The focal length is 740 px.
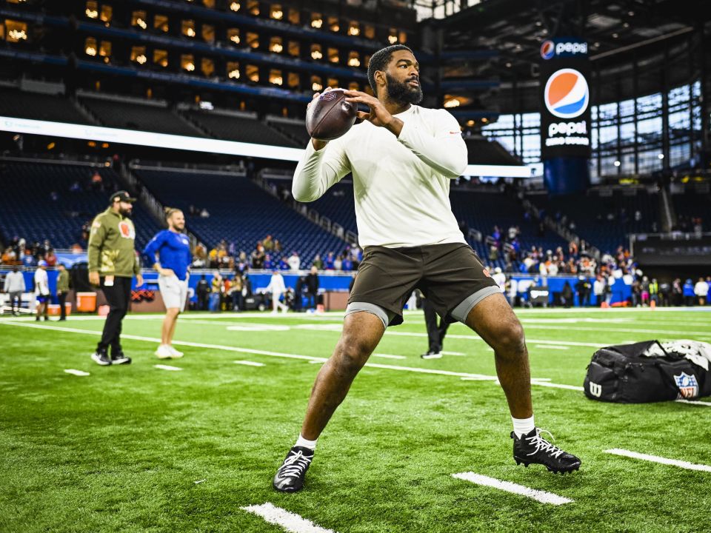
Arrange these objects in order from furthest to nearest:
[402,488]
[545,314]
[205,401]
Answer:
[545,314] > [205,401] > [402,488]

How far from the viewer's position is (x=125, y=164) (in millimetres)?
39261

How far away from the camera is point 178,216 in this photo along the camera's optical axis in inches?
355

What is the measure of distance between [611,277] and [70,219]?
23900 mm

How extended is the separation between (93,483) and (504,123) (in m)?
56.3

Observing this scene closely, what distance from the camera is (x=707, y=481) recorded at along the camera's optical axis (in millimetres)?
3287

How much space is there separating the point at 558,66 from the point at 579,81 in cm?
121

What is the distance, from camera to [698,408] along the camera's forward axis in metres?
5.33

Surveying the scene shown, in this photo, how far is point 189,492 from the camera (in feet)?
10.8

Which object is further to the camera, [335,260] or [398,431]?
[335,260]

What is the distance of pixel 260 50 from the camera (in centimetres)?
4539

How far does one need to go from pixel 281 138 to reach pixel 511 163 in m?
14.7

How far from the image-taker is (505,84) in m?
56.4

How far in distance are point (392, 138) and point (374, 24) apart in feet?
159

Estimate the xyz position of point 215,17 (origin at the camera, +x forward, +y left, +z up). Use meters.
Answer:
(42.44, 7.90, 14.13)

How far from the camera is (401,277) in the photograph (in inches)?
136

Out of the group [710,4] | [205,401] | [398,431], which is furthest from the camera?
[710,4]

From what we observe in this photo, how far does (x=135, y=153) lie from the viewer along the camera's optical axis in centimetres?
3990

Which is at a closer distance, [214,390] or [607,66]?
[214,390]

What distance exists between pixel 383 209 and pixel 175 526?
5.45ft

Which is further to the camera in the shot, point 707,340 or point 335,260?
point 335,260

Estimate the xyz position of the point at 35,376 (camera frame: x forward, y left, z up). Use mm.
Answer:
(7616, 3223, -1108)

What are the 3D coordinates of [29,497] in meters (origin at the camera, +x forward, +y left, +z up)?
(3.24, 1.40, -0.99)
